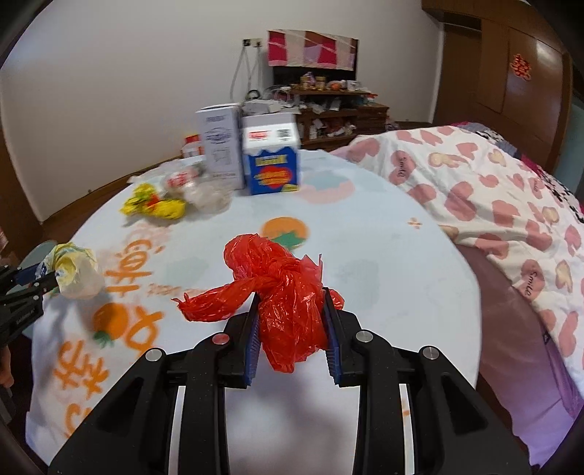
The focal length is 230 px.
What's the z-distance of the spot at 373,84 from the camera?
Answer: I'd say 214.8 centimetres.
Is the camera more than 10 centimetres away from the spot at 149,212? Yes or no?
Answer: yes
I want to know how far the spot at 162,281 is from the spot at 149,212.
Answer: Roughly 11.9 centimetres in a straight line.
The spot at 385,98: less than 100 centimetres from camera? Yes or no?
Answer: no
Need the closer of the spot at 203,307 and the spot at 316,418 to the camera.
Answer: The spot at 203,307 is closer to the camera.
